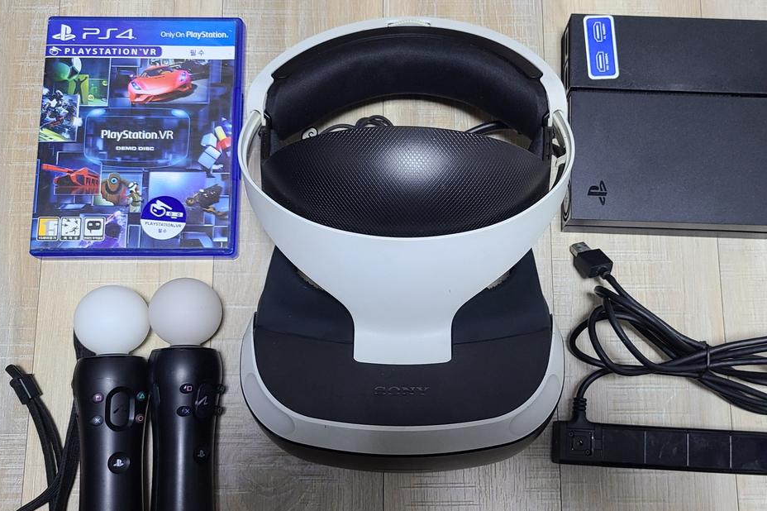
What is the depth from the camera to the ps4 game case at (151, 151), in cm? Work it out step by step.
Opposite edges: (137, 17), (137, 258)
Real span across the view ~ 16.4 cm
Span in the image = 258 - 17 = 241 px
Focal length ~ 790 px
Depth = focal length * real span / span in the image = 790 * 16.4 / 241 = 53.8 cm
